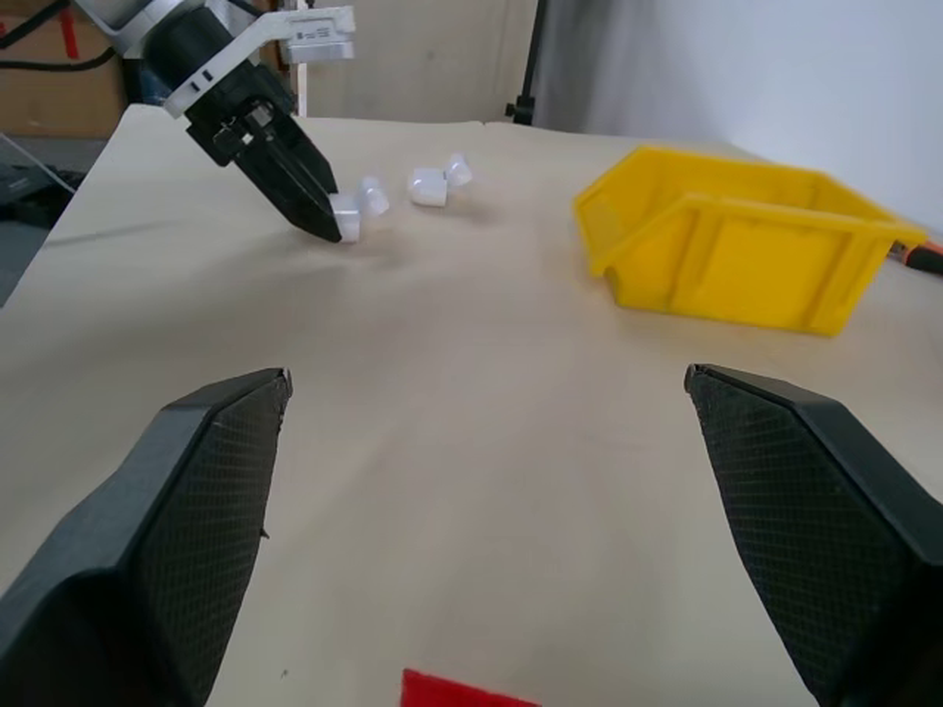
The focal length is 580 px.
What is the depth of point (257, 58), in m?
0.332
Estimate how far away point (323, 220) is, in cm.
37.4
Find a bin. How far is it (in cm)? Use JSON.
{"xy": [761, 243], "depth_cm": 34.5}
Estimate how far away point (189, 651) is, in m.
0.063
